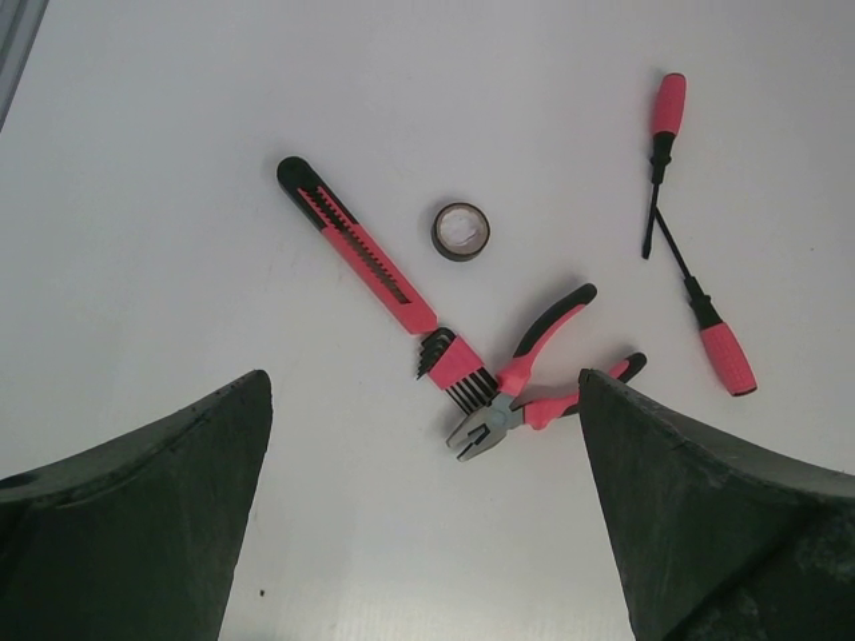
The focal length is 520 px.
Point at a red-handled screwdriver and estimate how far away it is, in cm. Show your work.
Pixel: (726, 354)
Edges: (653, 210), (745, 394)
Size in pixels = √((745 − 653)² + (394 − 210)²) = 206 px
Physical size ≈ 15.8 cm
Distance = focal length × physical size ÷ size in pixels = 520 × 15.8 ÷ 206 = 39.9 cm
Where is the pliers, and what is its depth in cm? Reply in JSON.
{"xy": [488, 426], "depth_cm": 34.8}
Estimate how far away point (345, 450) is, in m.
0.35
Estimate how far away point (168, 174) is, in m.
0.37
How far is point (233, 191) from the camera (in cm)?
37.0
